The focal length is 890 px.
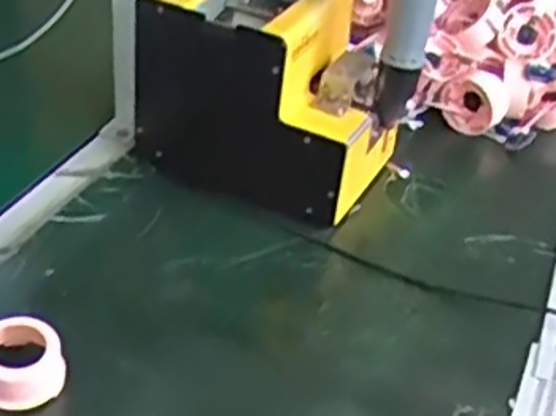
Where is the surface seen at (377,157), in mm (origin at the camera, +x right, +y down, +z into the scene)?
(78, -39, 705)

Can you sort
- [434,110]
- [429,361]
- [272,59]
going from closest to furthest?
[429,361], [272,59], [434,110]

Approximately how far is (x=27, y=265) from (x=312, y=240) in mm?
211

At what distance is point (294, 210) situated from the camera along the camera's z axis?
0.688 metres

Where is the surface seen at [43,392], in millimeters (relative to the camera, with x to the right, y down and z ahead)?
(-139, 110, 521)

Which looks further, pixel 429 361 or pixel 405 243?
pixel 405 243

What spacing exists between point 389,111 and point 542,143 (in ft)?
0.617

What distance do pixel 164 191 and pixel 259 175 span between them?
85 millimetres

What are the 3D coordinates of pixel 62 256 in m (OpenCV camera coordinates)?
(-0.154, 0.035, 0.632)

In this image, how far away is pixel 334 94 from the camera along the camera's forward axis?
0.682 metres

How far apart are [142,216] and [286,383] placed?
0.190 m

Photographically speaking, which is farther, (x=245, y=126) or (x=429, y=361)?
(x=245, y=126)

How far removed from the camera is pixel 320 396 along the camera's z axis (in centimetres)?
56.4

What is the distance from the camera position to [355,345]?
0.605 meters

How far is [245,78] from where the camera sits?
654 mm

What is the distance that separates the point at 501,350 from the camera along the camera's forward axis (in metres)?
0.576

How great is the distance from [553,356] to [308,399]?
157mm

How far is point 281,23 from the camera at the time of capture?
0.643 meters

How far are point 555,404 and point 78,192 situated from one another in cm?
37.5

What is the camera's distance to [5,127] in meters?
0.998

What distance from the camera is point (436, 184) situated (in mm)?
748

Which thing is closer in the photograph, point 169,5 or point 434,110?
point 169,5

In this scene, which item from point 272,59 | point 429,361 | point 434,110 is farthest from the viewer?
point 434,110
